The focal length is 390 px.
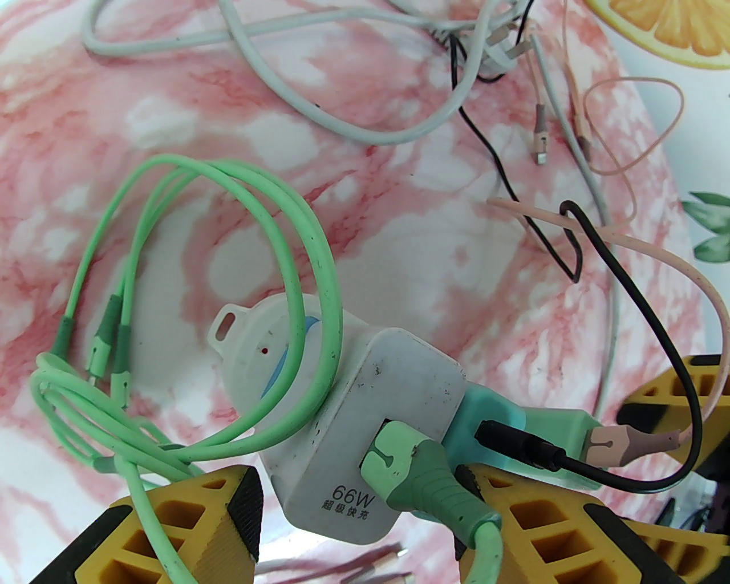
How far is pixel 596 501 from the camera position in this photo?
0.198 ft

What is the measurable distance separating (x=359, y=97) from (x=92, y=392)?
16.6cm

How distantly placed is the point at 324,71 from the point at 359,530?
0.185 meters

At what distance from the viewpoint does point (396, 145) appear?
17.5cm

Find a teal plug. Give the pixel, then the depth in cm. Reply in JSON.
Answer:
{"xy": [502, 417], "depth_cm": 9.3}

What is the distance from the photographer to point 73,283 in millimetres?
120

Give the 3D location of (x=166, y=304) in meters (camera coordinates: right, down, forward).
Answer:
(-0.072, 0.004, 0.135)

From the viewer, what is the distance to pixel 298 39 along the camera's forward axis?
160 millimetres

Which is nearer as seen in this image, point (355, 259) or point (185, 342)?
point (185, 342)

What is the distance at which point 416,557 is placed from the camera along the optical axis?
0.548ft

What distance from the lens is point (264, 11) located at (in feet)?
0.503

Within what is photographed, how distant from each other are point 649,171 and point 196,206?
16.08 inches

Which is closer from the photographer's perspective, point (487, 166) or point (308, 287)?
point (308, 287)

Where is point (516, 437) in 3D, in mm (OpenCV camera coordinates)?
(39, 34, 80)

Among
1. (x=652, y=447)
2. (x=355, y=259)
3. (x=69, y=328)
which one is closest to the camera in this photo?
(x=652, y=447)

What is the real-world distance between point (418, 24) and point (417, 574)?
0.316 metres

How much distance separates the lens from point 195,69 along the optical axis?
141mm

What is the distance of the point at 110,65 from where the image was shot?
0.410 ft
